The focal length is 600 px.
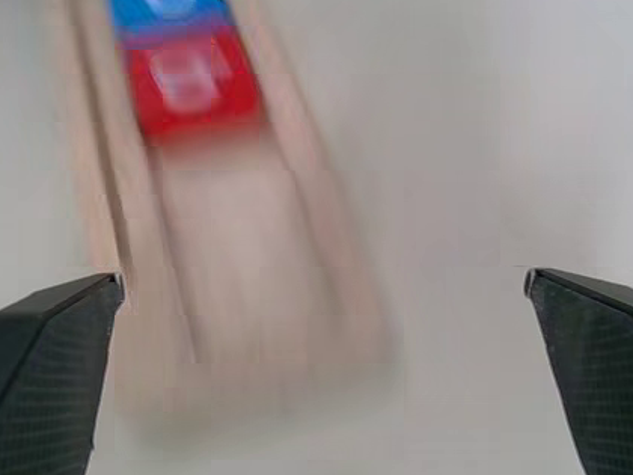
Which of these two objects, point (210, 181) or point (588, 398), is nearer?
point (588, 398)

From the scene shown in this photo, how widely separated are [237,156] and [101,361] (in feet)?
0.346

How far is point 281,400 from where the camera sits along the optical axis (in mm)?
159

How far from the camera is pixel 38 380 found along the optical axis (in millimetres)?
68

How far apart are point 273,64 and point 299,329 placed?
9.1cm

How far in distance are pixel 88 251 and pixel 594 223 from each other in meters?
0.154

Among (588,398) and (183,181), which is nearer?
(588,398)

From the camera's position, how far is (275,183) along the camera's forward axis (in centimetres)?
18.6

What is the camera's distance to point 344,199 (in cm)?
18.4

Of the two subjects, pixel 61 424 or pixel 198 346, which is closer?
pixel 61 424

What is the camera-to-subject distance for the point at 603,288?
0.283 feet

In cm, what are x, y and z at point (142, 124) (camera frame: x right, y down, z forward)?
(-5.6, -3.6, 19.0)

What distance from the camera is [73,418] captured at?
7.9 cm

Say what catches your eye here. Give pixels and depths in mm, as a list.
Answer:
- wooden tray [279,288]: 173 mm

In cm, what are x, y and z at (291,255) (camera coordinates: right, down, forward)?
(-0.7, 0.5, 17.7)

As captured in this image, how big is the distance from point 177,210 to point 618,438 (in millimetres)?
138

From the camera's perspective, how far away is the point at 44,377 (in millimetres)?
70

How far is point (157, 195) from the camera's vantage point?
0.184 meters
